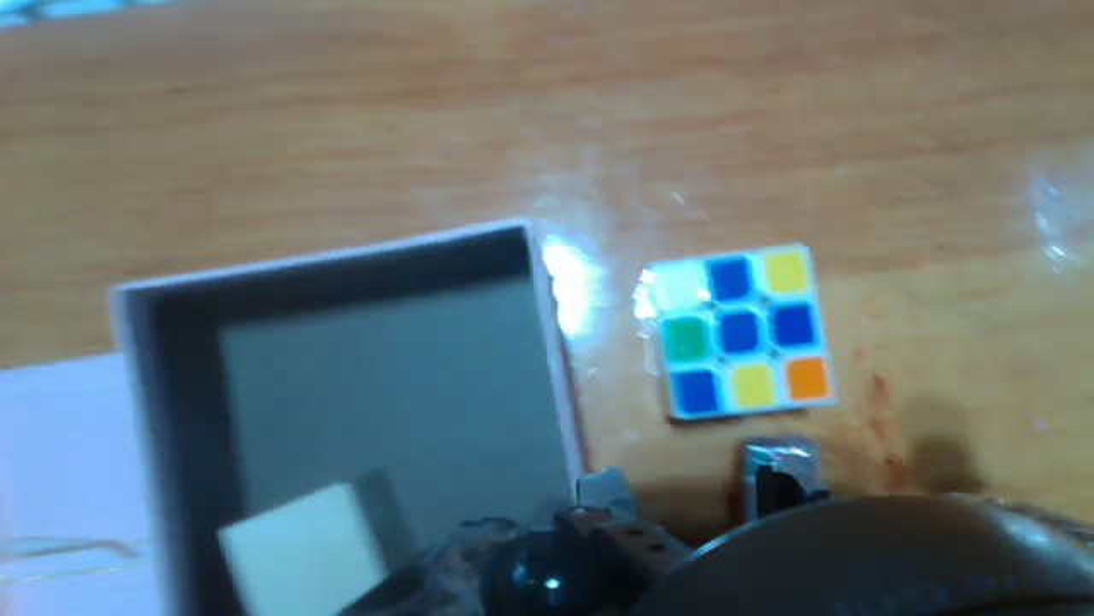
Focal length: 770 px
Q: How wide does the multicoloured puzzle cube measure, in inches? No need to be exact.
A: 2 in
